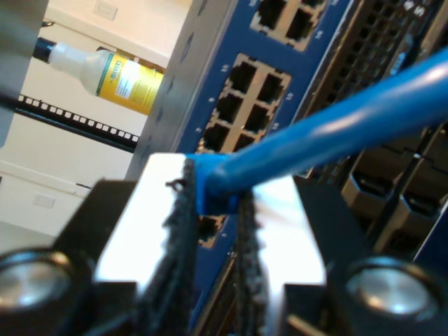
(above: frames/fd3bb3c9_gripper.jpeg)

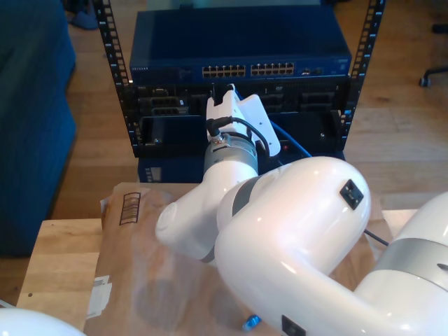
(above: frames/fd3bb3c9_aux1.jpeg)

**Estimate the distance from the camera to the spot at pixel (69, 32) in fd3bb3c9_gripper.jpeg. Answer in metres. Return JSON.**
{"result_m": 2.78}

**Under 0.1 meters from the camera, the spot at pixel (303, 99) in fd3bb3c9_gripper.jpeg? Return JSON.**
{"result": false}

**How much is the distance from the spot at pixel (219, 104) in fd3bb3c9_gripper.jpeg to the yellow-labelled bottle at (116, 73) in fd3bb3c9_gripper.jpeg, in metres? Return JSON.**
{"result_m": 0.49}

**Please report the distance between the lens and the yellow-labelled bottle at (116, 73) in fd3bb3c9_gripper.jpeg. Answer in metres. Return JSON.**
{"result_m": 0.64}

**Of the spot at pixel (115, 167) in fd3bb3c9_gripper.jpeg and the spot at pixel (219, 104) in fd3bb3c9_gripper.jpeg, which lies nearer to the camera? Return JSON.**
{"result": "spot at pixel (219, 104) in fd3bb3c9_gripper.jpeg"}

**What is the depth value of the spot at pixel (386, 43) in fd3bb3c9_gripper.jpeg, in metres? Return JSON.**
{"result_m": 0.18}

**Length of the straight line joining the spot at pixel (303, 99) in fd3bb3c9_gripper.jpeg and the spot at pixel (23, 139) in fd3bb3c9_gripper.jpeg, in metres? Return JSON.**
{"result_m": 3.06}

